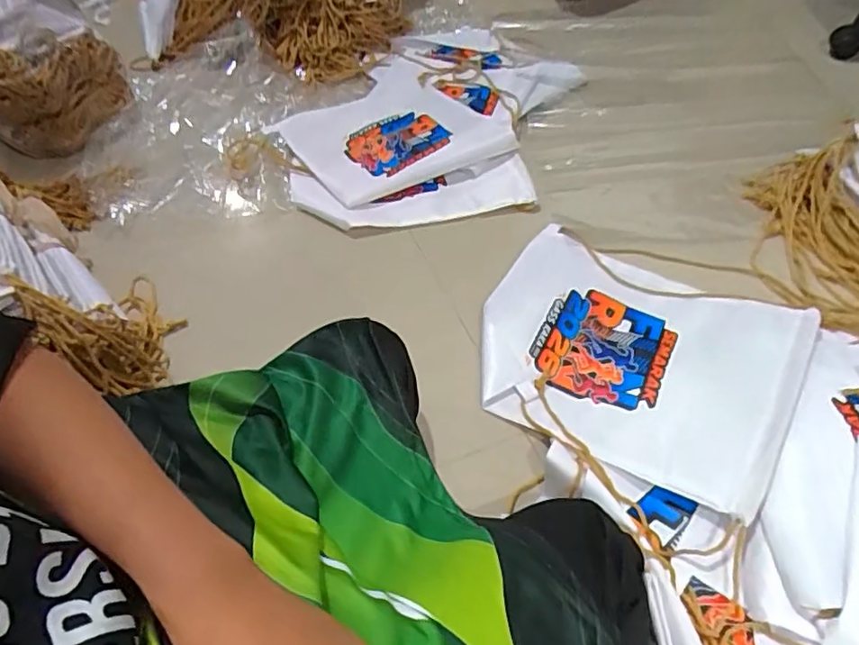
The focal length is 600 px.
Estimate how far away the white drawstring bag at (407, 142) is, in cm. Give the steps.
Endpoints: (268, 128), (517, 147)
Physical size: about 43.8 cm
Size in the image = sqrt((517 - 268)^2 + (147 - 128)^2) = 250 px
Distance from the camera = focal length * physical size / size in the image = 600 * 43.8 / 250 = 105.1 cm
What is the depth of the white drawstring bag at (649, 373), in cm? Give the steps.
Endpoints: (481, 316), (792, 418)
Physical size: about 41.7 cm
Size in the image = sqrt((792 - 481)^2 + (418 - 316)^2) = 327 px
Distance from the camera = focal length * physical size / size in the image = 600 * 41.7 / 327 = 76.5 cm
